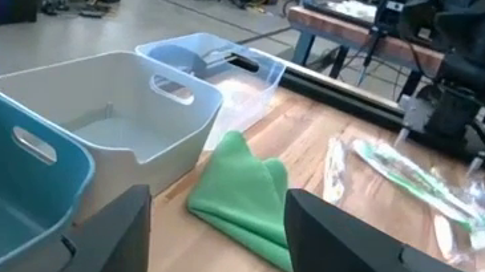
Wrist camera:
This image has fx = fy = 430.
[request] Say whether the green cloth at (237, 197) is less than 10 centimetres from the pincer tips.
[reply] no
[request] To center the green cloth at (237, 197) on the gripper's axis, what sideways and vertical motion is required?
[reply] right 4.3 centimetres / down 13.2 centimetres
